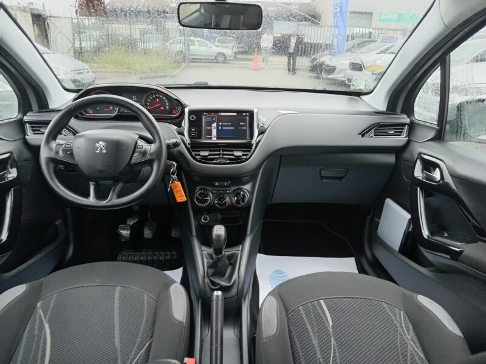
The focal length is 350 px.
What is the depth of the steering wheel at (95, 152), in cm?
101.0
